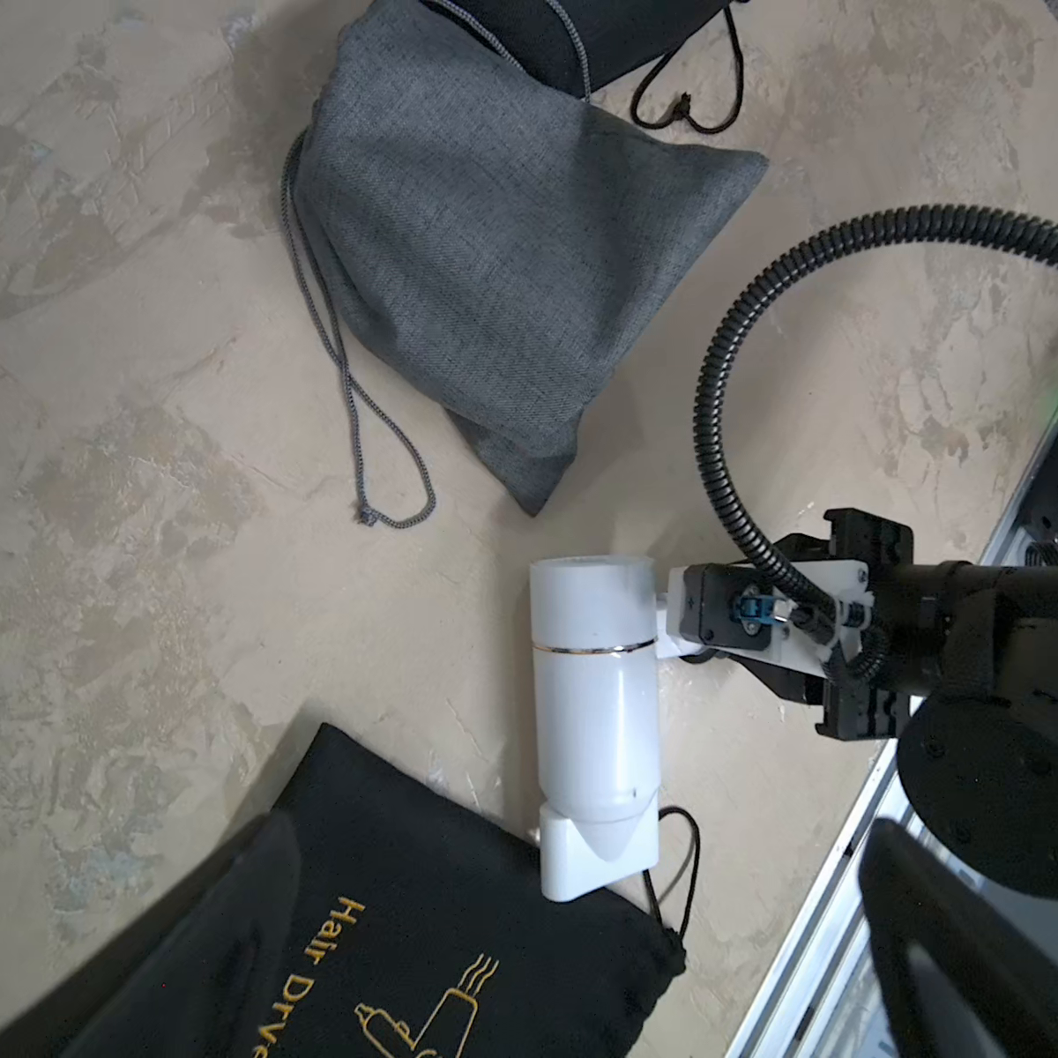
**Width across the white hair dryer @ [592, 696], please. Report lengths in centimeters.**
Roughly 6 centimeters.

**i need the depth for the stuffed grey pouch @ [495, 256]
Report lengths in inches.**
Estimated at 11 inches.

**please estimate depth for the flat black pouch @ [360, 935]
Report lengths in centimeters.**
Somewhere near 30 centimeters.

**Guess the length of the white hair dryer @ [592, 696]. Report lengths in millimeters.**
It measures roughly 160 millimeters.

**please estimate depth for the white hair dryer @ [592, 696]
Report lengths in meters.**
Depth: 0.29 meters.

